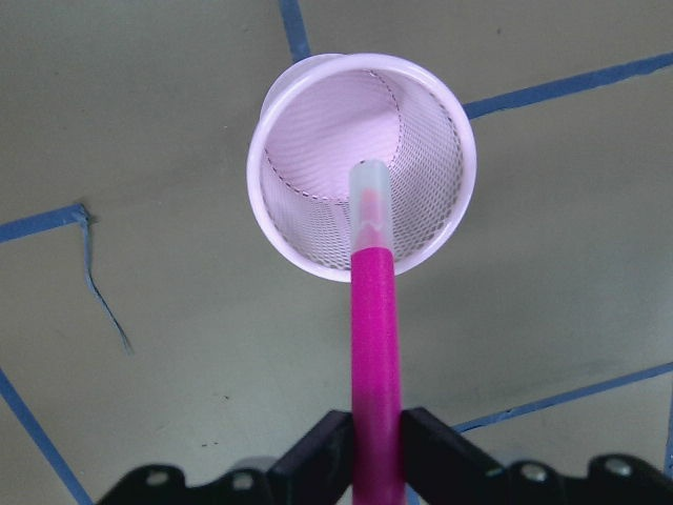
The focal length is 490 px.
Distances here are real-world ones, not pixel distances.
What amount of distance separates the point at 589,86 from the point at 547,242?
0.10 metres

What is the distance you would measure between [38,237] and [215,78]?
136 mm

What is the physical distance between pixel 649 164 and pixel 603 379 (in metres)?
0.18

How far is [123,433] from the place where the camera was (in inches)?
13.46

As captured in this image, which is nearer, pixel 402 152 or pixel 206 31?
pixel 206 31

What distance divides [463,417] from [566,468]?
0.424ft

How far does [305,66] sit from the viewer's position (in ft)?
0.82

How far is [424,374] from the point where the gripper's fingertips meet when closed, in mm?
209

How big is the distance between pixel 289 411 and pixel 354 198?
22.5cm

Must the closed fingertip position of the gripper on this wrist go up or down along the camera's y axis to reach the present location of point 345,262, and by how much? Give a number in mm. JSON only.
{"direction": "up", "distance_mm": 54}

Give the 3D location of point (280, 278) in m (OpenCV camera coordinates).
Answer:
(-0.040, 0.018, 0.309)

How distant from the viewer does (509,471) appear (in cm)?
10.4

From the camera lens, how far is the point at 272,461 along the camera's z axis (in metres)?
0.37

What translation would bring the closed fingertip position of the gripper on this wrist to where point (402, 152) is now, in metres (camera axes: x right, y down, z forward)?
(0.022, -0.114, 0.111)

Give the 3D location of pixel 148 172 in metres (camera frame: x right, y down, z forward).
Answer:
(-0.108, -0.043, 0.270)

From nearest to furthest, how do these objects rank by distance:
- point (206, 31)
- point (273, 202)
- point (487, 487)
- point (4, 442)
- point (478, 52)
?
point (487, 487) < point (273, 202) < point (206, 31) < point (478, 52) < point (4, 442)

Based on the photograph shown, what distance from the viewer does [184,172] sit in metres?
0.27

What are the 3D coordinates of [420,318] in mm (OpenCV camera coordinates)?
(54, 48, 339)

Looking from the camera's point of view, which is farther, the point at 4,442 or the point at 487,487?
the point at 4,442

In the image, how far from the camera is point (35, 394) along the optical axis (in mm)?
318

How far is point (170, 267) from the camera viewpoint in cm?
29.6

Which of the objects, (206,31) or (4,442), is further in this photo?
(4,442)

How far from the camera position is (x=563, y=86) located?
28.5cm

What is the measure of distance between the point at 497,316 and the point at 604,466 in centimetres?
25.3

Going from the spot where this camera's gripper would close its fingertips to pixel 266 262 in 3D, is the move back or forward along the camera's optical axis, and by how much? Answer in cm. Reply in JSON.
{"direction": "forward", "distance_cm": 14.4}

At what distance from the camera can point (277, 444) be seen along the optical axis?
0.37m

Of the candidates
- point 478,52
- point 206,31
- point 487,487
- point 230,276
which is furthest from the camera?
point 230,276
